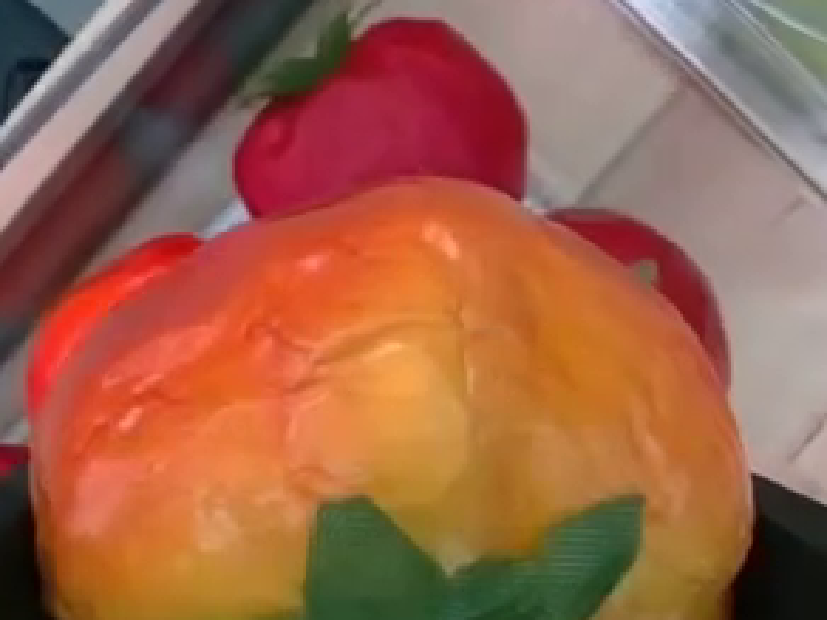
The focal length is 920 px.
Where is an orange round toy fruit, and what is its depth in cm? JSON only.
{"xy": [369, 409], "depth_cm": 7.1}
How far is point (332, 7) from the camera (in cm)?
26.4
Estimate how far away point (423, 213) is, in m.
0.077
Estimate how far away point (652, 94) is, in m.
0.254
